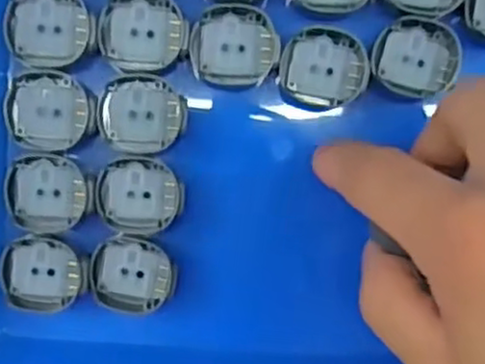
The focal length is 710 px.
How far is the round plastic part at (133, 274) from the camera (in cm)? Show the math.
Edges: (90, 274), (176, 274)
Physical size: about 2.9 cm
Size in pixels = 176 - 90 = 86 px
Distance from the camera = focal length * physical size / size in pixels = 710 * 2.9 / 86 = 23.9 cm
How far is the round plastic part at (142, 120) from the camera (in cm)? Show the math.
Edges: (98, 116), (186, 116)
Physical size: about 2.9 cm
Size in pixels = 186 - 98 = 88 px
Distance from the camera = focal length * physical size / size in pixels = 710 * 2.9 / 88 = 23.4 cm
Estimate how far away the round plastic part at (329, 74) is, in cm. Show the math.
Edges: (278, 69), (369, 69)
Physical size: about 3.0 cm
Size in pixels = 369 - 278 = 91 px
Distance from the camera = focal length * physical size / size in pixels = 710 * 3.0 / 91 = 23.4 cm
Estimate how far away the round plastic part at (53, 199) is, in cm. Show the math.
Edges: (5, 194), (90, 194)
Physical size: about 2.8 cm
Size in pixels = 90 - 5 = 85 px
Distance from the camera = focal length * physical size / size in pixels = 710 * 2.8 / 85 = 23.4 cm
